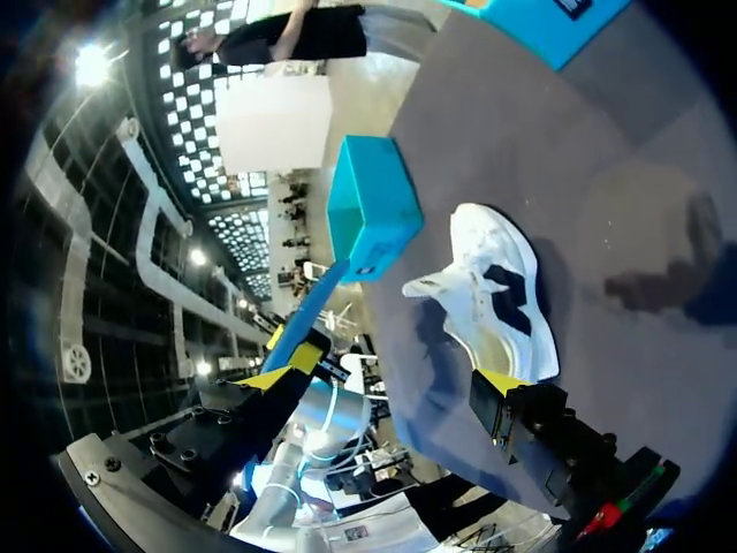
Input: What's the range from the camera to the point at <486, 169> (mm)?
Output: 330 millimeters
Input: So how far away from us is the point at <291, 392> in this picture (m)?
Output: 0.103 meters
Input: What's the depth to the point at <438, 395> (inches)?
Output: 21.9 inches
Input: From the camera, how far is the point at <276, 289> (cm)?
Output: 630.4 centimeters
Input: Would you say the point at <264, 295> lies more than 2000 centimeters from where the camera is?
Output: No
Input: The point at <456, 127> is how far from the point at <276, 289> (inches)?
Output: 265.2 inches
